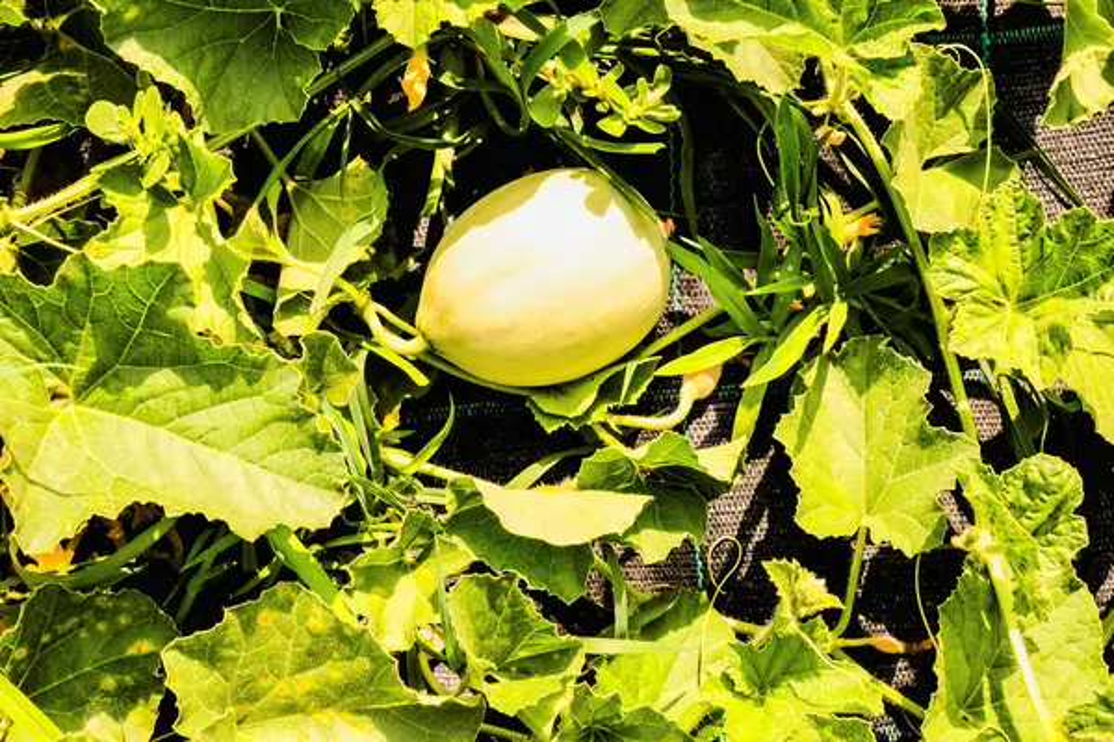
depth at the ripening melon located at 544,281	4.7 feet
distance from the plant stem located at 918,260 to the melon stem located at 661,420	0.7 feet
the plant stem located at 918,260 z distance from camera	4.8 feet
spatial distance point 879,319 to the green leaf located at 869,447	0.4 feet
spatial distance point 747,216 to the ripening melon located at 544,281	0.6 feet
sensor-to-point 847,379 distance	4.8 feet
